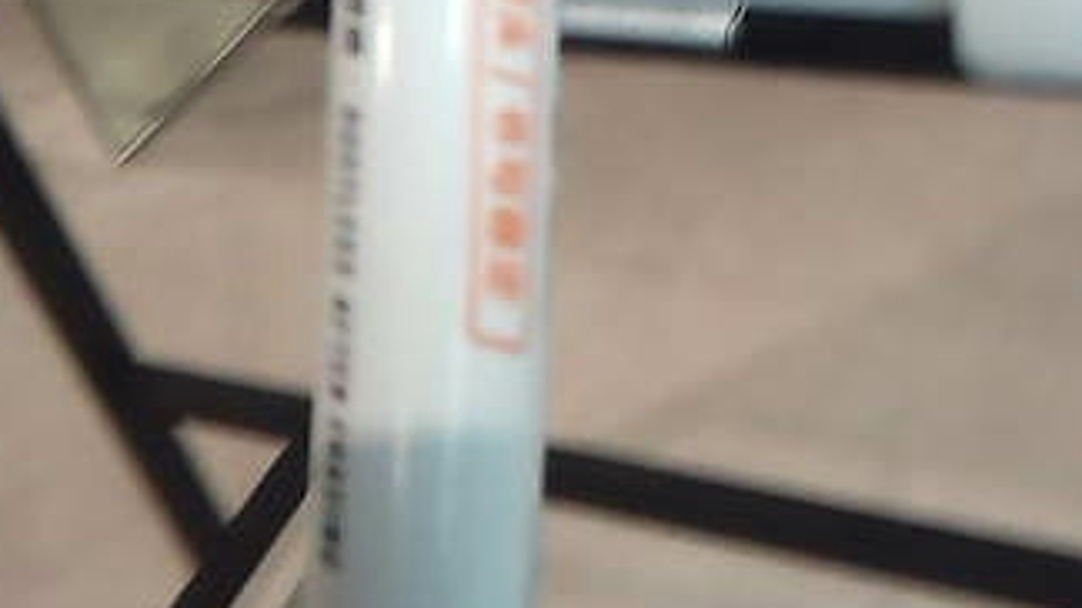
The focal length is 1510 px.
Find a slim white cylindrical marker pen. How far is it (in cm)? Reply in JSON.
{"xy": [429, 405], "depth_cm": 8.6}
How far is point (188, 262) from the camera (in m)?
1.78
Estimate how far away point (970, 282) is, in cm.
146.2
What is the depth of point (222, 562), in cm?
126.3
